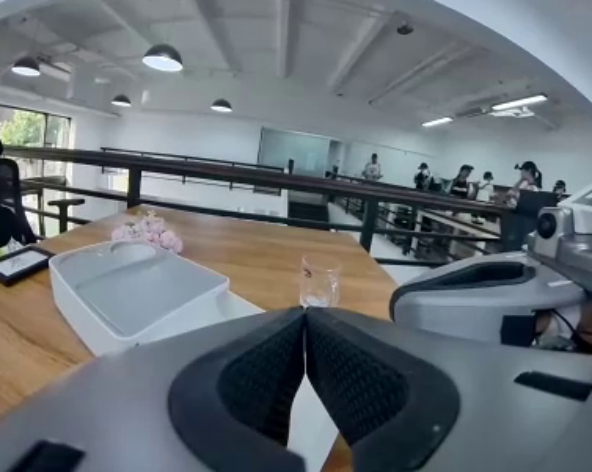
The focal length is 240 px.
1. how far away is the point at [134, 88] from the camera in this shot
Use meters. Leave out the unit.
4.49
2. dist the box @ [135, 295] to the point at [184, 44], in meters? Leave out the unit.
5.49
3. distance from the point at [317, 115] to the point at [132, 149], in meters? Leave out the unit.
4.86
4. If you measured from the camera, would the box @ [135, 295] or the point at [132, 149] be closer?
box @ [135, 295]
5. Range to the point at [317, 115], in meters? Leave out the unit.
5.29
